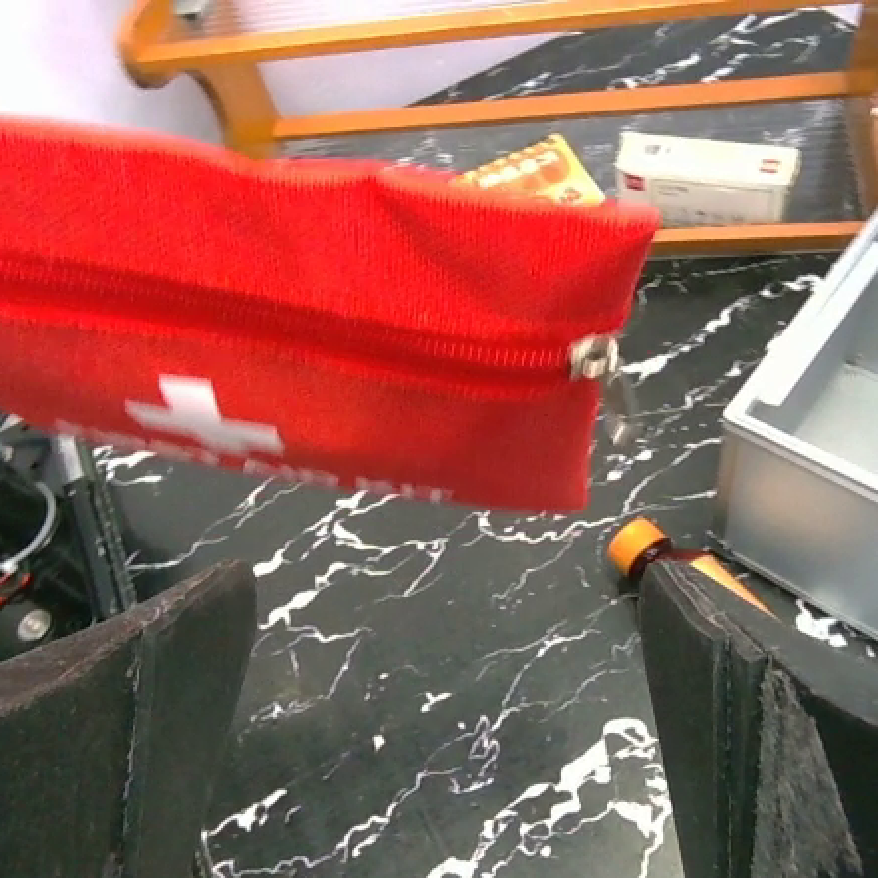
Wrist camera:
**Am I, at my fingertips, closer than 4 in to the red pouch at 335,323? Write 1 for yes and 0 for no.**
1

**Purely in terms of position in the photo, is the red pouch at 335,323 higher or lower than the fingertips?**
higher

